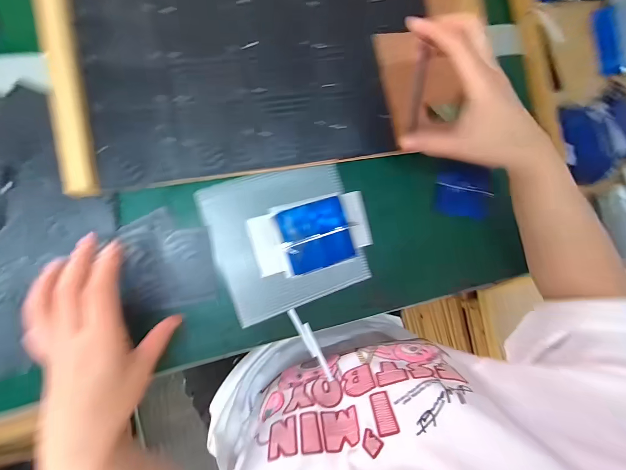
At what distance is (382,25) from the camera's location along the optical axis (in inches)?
13.92

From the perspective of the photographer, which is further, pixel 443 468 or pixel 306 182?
pixel 306 182

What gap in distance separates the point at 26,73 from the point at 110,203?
0.501ft

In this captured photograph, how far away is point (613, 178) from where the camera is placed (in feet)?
1.287

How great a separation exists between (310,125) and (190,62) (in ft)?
0.466

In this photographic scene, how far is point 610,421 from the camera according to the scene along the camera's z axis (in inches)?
8.35

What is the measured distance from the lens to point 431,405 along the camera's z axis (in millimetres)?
256

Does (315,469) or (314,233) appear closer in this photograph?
(315,469)

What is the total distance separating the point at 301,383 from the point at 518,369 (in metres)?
0.225

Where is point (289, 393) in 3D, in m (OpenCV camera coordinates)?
(-0.026, 0.173, 0.318)

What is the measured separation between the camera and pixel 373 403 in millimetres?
275

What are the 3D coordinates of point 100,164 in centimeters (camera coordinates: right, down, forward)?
(-20.7, -6.9, 28.3)

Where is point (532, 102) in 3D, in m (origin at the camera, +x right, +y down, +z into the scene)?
(0.300, -0.181, 0.398)

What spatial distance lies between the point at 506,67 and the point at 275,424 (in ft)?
1.722

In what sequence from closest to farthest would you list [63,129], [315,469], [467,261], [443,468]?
[443,468], [315,469], [63,129], [467,261]

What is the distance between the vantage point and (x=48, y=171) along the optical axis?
284 millimetres

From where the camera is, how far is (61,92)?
272mm

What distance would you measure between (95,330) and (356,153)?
297mm

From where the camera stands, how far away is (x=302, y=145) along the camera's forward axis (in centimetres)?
32.7

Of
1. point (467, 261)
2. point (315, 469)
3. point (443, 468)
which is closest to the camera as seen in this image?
point (443, 468)

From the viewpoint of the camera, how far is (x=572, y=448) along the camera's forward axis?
0.697ft

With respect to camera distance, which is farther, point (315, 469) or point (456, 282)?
point (456, 282)

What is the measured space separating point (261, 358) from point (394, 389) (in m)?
0.221
